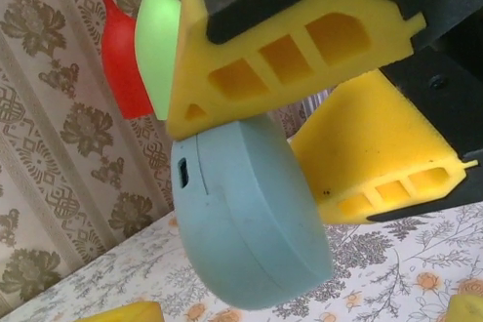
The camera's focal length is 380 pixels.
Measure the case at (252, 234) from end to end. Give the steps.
Physical size ≈ 4.3 cm
Endpoints: (216, 127), (276, 305)
Size in pixels = √((276 - 216)² + (305 - 127)²) = 188 px
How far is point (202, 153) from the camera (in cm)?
8.6
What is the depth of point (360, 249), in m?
0.395
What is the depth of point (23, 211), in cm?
46.5
